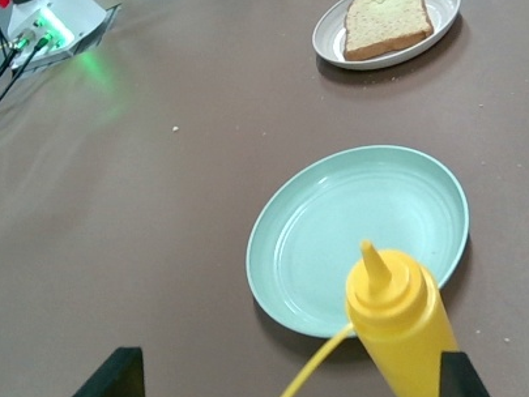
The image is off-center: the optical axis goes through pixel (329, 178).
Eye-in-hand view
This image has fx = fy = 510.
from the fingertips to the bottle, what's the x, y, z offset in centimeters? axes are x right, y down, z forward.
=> [4.0, -0.3, 6.6]
